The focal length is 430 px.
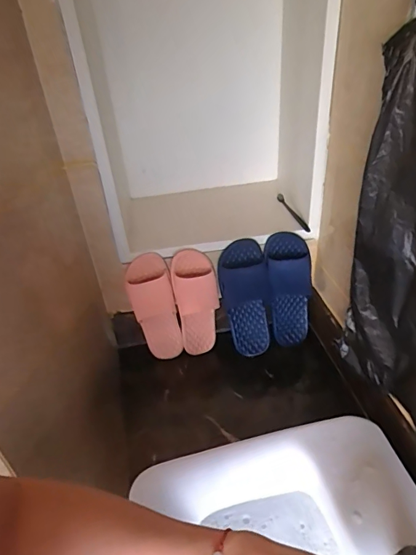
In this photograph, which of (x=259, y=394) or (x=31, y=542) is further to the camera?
(x=259, y=394)

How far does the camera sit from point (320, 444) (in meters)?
0.726

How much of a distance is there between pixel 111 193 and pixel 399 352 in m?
0.603

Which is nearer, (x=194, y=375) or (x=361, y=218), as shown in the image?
(x=361, y=218)

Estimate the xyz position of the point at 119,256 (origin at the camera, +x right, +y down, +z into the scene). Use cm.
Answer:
(-19.5, -4.5, 93.9)

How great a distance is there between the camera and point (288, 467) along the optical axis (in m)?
0.713

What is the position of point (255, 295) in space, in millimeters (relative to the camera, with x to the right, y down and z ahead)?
(106, 41, 960)

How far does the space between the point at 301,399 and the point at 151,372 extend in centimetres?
35.2

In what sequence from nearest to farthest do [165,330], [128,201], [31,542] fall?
[31,542]
[165,330]
[128,201]

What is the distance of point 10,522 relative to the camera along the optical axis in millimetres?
331

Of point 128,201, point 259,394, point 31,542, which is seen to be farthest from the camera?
point 128,201

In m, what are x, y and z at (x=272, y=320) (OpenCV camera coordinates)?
(0.156, 0.104, 1.032)

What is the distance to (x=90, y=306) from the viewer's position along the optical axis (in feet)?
3.209

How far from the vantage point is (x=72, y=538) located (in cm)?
33.4

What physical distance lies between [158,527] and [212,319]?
0.666 meters

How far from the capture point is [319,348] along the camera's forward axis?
1.000 m

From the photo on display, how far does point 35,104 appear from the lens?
2.229ft

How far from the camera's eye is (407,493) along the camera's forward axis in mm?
648

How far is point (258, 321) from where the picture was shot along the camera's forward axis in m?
0.995

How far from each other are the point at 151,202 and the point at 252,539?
3.012ft

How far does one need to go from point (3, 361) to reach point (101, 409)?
0.261 metres

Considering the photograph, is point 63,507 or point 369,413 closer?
point 63,507

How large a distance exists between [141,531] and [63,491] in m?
0.074
